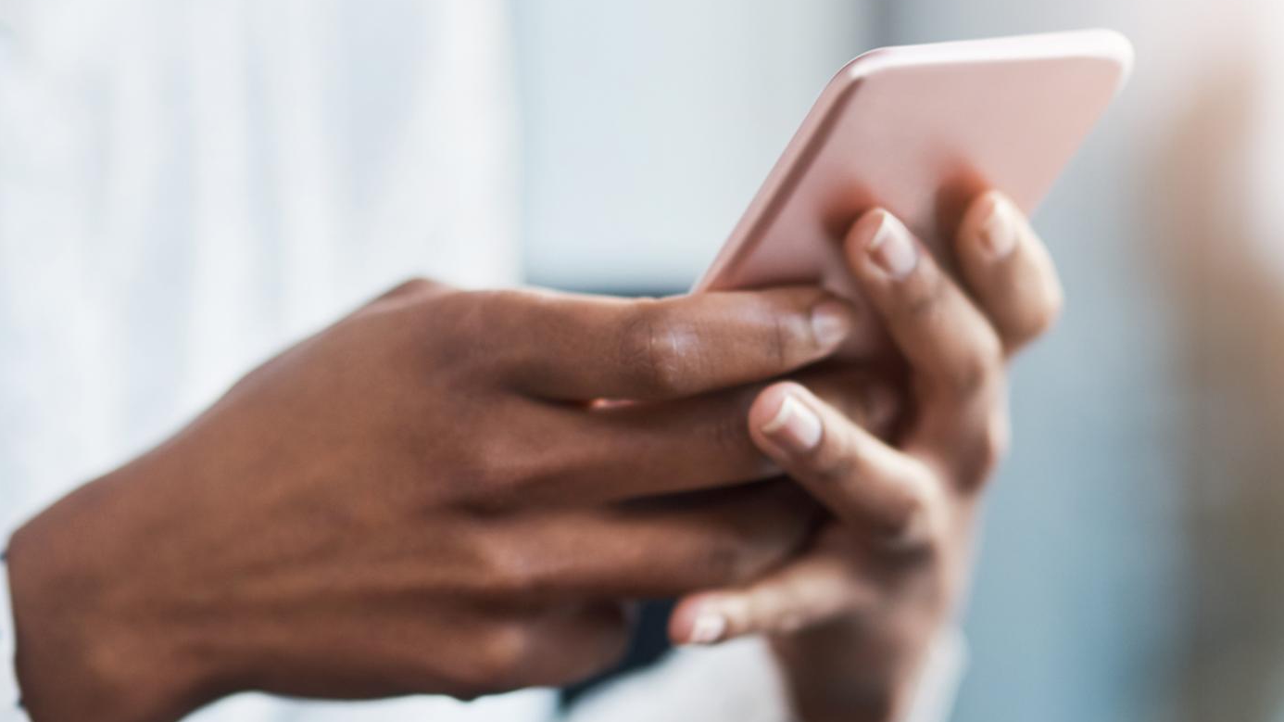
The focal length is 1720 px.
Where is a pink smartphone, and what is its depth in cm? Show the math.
Position in the image: (923, 147)
Edges: (697, 285), (1126, 44)
Size in the image = √((1126 - 697)² + (285 - 44)²) = 492 px
Physical size ≈ 9.5 cm
Distance = focal length × physical size / size in the image = 1720 × 9.5 / 492 = 33.2 cm
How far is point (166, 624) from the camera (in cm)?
33.9
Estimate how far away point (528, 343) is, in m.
0.319
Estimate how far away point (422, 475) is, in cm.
33.0
